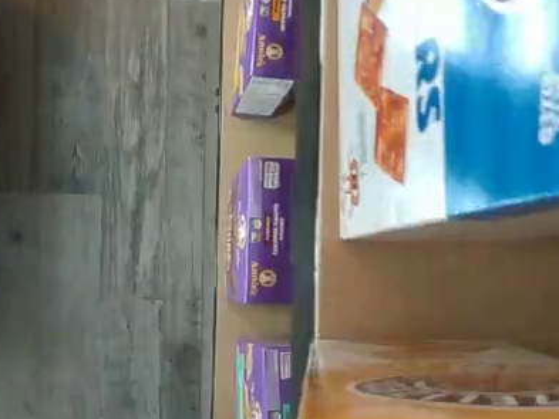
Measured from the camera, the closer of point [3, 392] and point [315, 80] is point [315, 80].
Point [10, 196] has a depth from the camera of 103.8 centimeters.
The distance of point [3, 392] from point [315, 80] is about 76.9 centimeters.
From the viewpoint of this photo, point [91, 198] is 105.2 centimeters away.
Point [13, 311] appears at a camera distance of 102.7 centimeters.
